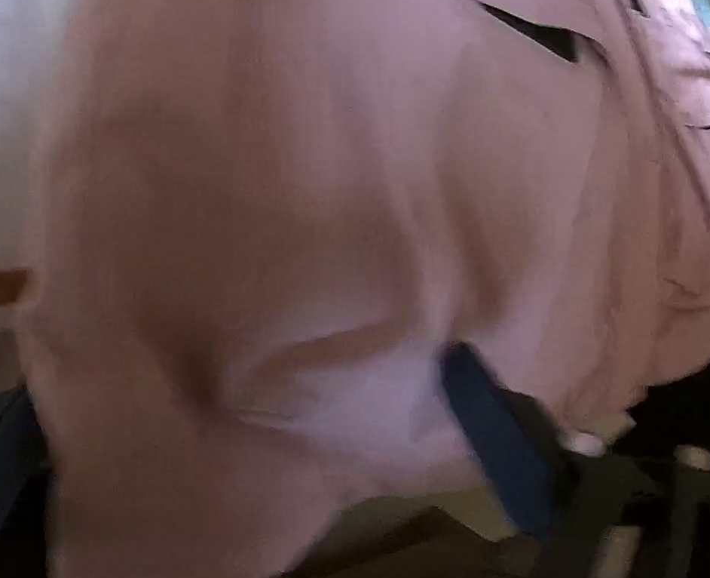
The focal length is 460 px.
Check whether the distance from the camera to pixel <202, 450> exceeds 4.2 cm.
=> Yep.
Looking from the camera, how much further away is pixel <290, 303> than pixel <58, 202>?
=> 2.5 cm.
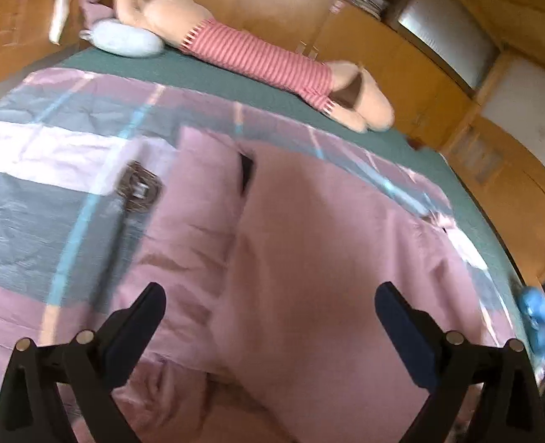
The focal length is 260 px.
Check whether the distance from the camera to pixel <173, 332> exceeds 9.4 cm.
=> Yep.
Looking from the camera, how much further away is pixel <438, 83> than pixel <113, 166>?
=> 75.0 cm.
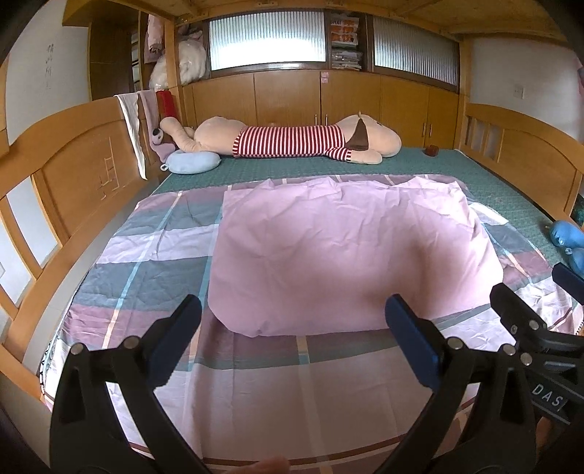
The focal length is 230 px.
Check whether the distance from the camera to pixel <278, 306> exceeds 69 cm.
=> Nope.
Looking from the camera, how much further away is pixel <315, 151> than pixel <424, 302>?
=> 75.4 cm.
